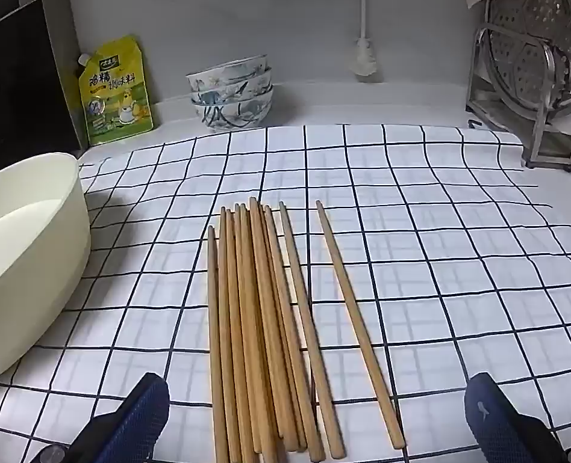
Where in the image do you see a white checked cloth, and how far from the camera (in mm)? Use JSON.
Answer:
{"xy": [466, 295], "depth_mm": 246}

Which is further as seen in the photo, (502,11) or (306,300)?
(502,11)

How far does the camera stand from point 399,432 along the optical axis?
16.9cm

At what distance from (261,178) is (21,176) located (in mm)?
304

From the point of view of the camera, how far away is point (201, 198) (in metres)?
0.39

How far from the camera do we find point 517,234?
294 millimetres

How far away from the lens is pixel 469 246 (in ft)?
0.94

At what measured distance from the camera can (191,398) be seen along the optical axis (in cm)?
20.2

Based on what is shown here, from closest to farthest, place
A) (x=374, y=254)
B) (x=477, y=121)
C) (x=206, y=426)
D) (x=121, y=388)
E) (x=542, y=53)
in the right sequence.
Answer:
(x=206, y=426), (x=121, y=388), (x=374, y=254), (x=542, y=53), (x=477, y=121)

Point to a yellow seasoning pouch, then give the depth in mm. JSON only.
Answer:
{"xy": [117, 91], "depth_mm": 562}

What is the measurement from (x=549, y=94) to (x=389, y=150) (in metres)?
0.22

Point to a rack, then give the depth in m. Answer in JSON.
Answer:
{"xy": [556, 24], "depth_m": 0.313}

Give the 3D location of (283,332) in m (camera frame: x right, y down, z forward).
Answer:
(-0.001, 0.066, 0.237)

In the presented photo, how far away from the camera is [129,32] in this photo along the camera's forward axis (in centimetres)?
52.6

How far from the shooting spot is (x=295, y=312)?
250mm

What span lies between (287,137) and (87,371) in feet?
1.11

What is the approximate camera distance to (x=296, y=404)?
0.19 m

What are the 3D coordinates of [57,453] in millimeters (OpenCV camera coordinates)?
(-56, 49, 64)

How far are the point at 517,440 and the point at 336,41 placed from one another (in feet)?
1.96

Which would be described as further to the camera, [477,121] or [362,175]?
[477,121]
